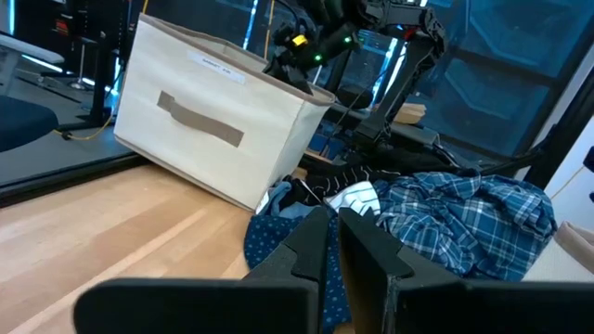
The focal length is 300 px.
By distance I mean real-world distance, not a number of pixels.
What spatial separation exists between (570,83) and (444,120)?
124.2cm

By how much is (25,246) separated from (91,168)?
157 mm

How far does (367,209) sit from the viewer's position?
1.564 feet

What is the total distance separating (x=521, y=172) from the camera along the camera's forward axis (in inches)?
27.66

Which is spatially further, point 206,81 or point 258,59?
point 258,59

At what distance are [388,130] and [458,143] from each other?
2.94m

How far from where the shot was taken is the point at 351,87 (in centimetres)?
122.0

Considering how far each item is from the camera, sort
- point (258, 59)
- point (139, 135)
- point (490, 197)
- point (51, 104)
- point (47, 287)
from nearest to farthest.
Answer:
point (47, 287) → point (490, 197) → point (139, 135) → point (258, 59) → point (51, 104)

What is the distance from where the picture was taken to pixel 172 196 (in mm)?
465

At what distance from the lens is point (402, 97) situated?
0.71 metres

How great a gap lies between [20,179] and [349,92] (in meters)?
1.03

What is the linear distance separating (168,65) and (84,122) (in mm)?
2771

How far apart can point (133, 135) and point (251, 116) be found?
8.81 inches

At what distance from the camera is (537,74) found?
9.855 feet

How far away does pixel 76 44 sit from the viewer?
7.778ft

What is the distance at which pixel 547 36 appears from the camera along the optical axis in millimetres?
2904

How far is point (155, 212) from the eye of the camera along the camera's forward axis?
412 mm

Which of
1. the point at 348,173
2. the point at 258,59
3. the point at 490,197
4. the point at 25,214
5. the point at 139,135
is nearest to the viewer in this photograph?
the point at 25,214

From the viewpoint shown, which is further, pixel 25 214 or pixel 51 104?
pixel 51 104

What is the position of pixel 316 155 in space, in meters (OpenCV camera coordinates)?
(0.049, -0.046, 0.914)

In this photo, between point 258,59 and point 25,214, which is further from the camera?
point 258,59

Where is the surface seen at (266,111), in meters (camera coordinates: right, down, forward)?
(-0.048, -0.085, 0.438)

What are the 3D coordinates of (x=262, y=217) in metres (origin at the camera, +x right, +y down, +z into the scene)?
(-0.057, 0.071, 0.455)
